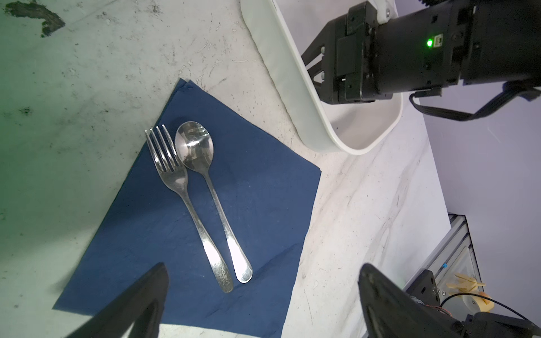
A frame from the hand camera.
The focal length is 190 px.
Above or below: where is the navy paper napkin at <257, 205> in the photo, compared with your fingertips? The navy paper napkin at <257, 205> appears above the fingertips in the photo.
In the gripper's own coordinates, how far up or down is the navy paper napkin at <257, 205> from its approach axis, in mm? Move the gripper 48 millimetres down.
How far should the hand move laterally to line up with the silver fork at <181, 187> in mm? From here, 79 millimetres to the left.
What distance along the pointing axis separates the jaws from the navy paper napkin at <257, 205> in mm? 116 millimetres in the pointing direction.
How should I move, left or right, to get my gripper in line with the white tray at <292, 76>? Easy: right.
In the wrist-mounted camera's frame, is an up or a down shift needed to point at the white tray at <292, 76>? In the picture, up.
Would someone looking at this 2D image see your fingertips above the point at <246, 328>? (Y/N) Y.
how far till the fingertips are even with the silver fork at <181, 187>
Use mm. About 95 millimetres, forward only.
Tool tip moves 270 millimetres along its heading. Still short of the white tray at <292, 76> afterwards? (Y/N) N
